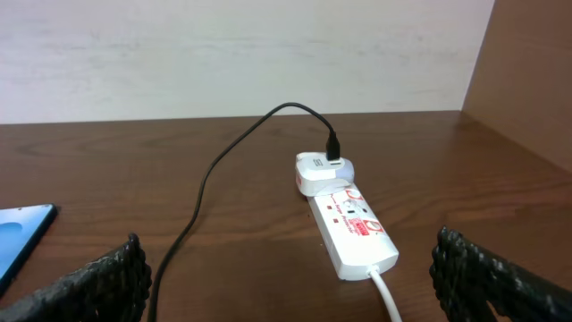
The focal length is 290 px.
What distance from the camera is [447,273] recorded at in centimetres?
8.3

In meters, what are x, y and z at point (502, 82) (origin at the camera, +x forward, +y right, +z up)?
(0.585, 0.447, 0.157)

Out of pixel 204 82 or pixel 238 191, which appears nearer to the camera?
pixel 238 191

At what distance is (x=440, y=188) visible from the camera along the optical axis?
42.9 centimetres

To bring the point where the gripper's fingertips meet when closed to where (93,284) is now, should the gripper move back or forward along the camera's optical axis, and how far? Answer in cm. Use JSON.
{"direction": "back", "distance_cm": 2.4}

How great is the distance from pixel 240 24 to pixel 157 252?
1.365 feet

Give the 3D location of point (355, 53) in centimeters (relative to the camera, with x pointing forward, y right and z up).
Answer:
(59.4, 14.8, 21.8)

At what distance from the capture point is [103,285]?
74 millimetres

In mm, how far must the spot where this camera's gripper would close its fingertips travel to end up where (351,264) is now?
203

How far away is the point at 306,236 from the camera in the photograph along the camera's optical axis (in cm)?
33.2

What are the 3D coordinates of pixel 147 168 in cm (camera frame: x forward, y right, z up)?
(44.0, -20.8, -1.4)

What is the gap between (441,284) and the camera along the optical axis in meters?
0.09

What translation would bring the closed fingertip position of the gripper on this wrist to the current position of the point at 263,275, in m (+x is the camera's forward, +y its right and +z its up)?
(0.192, -0.020, -0.079)

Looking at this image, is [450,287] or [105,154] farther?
[105,154]

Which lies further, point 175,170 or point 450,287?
point 175,170

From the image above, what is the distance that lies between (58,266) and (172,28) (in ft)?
1.35

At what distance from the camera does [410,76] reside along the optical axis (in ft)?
2.10

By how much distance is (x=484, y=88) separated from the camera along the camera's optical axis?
2.073 feet

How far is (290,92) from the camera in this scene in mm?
614

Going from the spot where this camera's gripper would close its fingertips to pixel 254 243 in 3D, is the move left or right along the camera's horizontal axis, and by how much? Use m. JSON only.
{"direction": "left", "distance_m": 0.032}

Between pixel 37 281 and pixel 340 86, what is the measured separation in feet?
1.87

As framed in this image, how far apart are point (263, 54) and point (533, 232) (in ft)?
1.65

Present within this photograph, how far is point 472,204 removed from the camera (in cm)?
39.9

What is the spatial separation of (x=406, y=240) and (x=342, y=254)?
10.0 centimetres

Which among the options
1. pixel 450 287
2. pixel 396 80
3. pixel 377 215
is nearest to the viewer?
pixel 450 287

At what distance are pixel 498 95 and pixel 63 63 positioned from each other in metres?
0.84

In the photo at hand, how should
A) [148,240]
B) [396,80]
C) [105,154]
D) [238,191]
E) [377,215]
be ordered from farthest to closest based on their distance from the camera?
[396,80], [105,154], [238,191], [377,215], [148,240]
